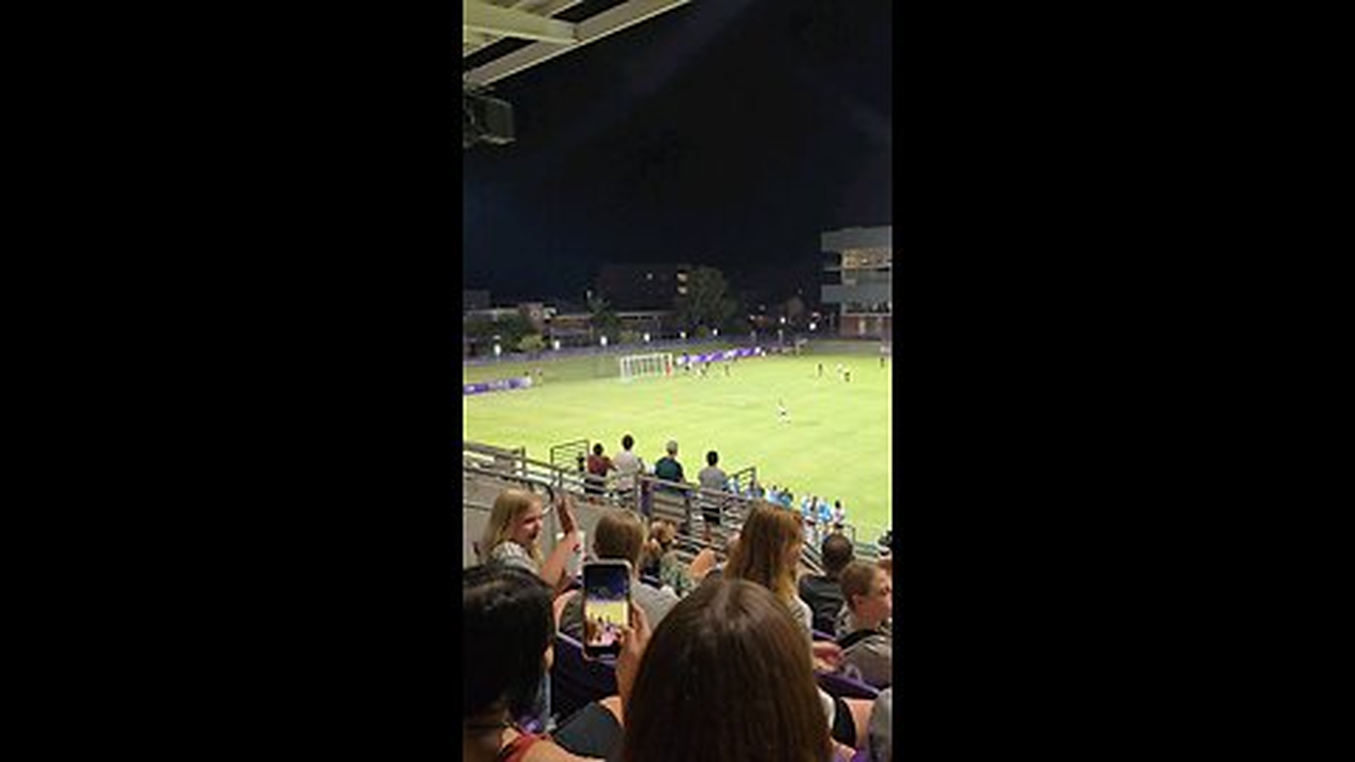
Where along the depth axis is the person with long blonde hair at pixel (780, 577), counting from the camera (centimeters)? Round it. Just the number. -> 412
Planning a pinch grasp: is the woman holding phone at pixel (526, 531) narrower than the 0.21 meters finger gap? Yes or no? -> No.
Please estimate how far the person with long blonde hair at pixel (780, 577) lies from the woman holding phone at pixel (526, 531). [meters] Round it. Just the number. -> 1.05
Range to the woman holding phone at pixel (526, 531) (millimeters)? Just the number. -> 4524
